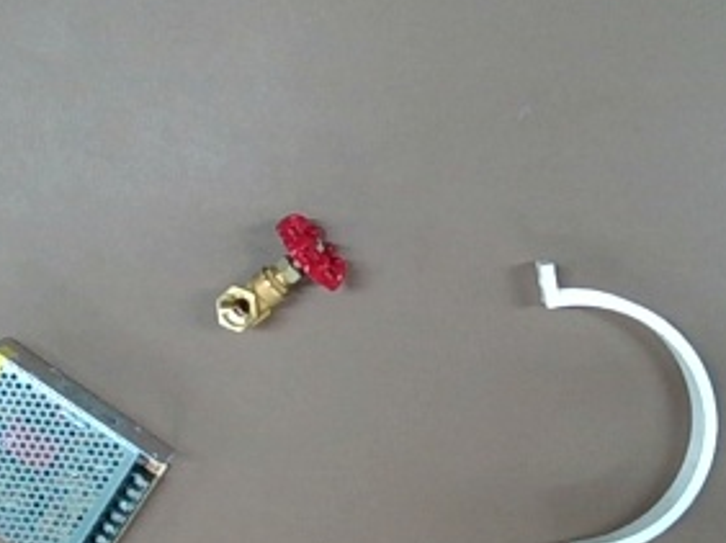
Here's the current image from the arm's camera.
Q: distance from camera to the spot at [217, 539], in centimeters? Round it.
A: Roughly 63 centimeters.
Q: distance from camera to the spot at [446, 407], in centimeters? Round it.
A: Roughly 62 centimeters.
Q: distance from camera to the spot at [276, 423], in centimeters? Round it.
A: Roughly 62 centimeters.
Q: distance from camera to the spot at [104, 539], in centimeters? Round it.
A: Roughly 61 centimeters.
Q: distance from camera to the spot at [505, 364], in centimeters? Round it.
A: Roughly 61 centimeters.
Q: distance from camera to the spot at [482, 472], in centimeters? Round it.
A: Roughly 62 centimeters.
